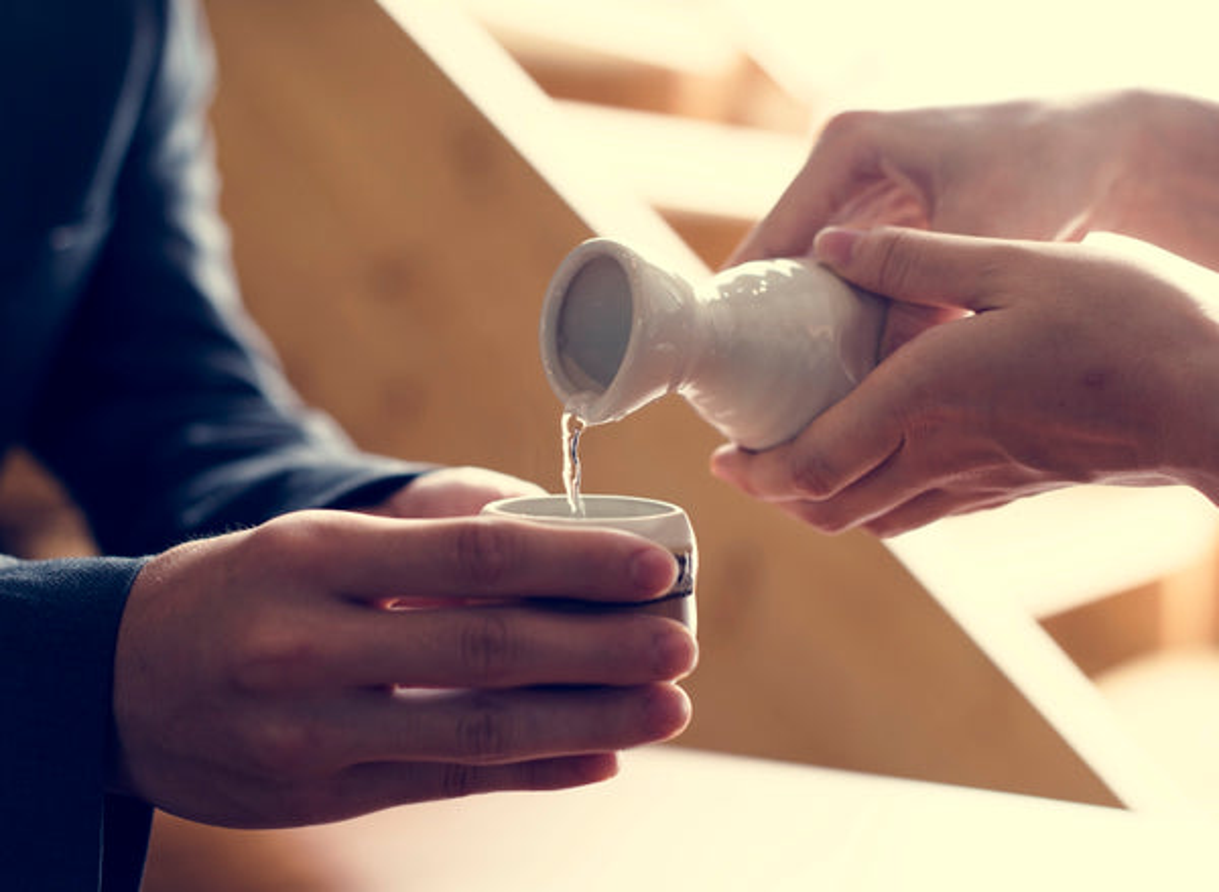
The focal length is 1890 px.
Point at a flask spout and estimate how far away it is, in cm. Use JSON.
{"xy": [610, 332], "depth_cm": 54.2}
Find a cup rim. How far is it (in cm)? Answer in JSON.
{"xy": [592, 508], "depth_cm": 52.4}
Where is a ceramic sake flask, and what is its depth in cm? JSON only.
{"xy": [708, 340], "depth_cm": 53.5}
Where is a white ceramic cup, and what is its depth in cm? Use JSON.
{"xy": [628, 521], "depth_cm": 48.4}
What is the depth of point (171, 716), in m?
0.465
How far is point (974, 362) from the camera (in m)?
0.555
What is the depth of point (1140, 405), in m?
0.547
